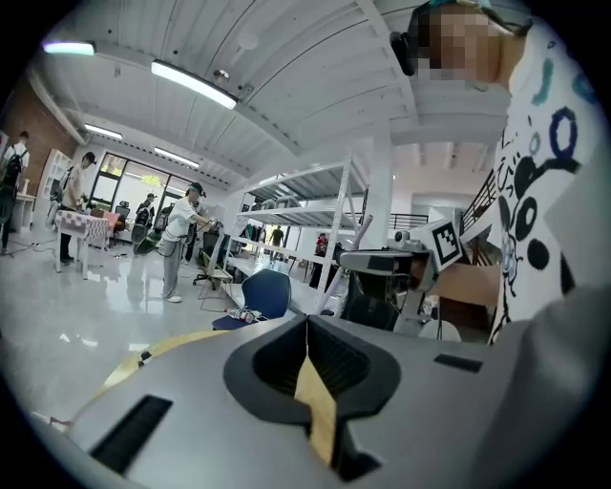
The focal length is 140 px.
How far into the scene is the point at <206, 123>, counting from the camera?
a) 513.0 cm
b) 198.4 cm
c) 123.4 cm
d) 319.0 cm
b) 198.4 cm
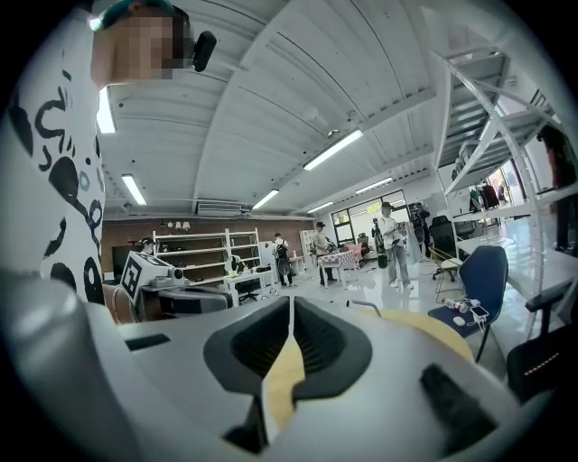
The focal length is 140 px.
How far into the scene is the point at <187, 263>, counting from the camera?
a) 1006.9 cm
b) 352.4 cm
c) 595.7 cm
b) 352.4 cm
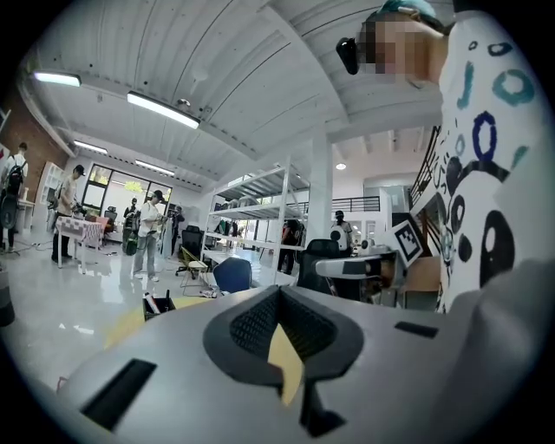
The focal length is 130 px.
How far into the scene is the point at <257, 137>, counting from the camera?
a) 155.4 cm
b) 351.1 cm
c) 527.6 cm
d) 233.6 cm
d) 233.6 cm
